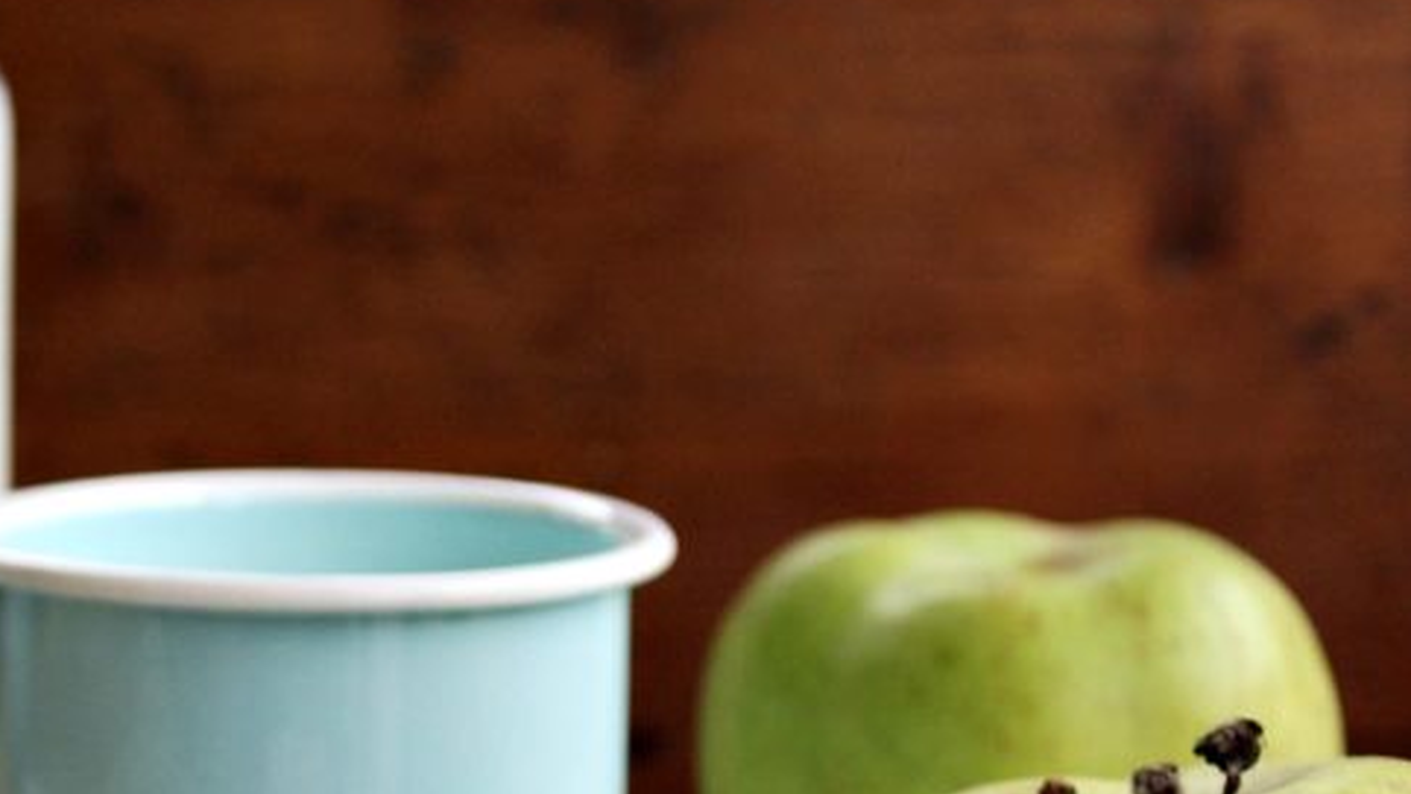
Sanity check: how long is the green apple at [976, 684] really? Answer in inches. 3.3 inches
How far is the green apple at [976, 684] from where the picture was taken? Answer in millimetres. 734 millimetres
